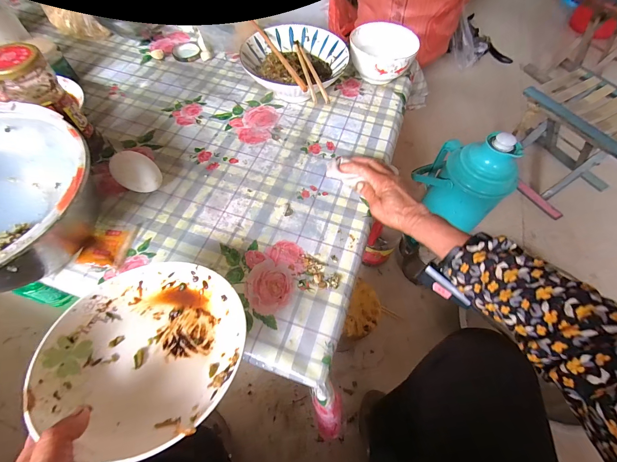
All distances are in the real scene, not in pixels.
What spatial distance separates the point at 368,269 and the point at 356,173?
48.1 centimetres

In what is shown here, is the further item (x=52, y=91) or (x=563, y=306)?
(x=52, y=91)

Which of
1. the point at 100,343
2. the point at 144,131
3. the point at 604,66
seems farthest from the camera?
the point at 604,66

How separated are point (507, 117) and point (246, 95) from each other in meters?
1.27

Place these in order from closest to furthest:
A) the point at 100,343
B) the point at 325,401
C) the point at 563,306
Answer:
the point at 563,306 < the point at 100,343 < the point at 325,401

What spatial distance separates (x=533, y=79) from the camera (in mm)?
1295

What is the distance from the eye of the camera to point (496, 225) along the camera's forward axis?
3.125 ft

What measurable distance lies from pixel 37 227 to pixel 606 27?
1794 mm

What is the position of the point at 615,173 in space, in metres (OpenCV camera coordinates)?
(1.171, -0.221, 1.091)

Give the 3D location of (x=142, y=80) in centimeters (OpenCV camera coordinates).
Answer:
(-32.9, -29.9, 56.7)

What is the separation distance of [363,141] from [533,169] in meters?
0.93

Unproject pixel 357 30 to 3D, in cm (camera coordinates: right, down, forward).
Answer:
(9.5, -39.1, 55.7)

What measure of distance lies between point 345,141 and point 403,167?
0.68 metres

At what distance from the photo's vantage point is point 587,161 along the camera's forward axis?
89.0cm

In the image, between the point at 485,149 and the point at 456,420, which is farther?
the point at 485,149

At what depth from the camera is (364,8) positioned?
105.9 cm

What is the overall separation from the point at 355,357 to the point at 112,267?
56.2cm

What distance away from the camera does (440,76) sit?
1.34 meters

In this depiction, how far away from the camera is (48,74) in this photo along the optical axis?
14.31 inches

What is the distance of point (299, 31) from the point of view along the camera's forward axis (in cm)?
55.3

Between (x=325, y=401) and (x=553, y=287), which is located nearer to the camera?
(x=553, y=287)

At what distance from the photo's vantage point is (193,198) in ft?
1.40

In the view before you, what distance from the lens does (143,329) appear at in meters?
0.29
